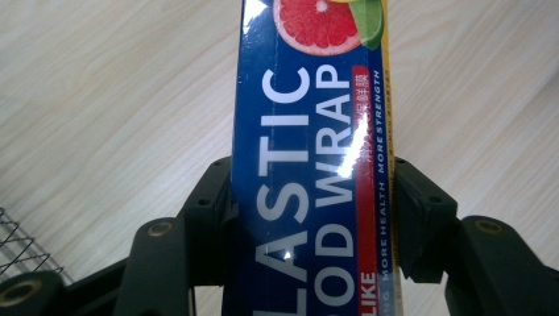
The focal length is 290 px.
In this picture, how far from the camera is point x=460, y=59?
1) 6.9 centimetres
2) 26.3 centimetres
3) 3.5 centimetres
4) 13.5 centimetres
2
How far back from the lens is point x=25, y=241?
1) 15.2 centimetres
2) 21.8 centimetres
2
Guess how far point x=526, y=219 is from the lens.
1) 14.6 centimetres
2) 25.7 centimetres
2
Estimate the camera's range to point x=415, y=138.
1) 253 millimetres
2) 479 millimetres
1
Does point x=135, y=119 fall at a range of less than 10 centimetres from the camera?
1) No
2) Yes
1
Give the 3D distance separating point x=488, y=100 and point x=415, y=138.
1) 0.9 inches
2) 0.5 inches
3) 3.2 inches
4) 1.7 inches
3
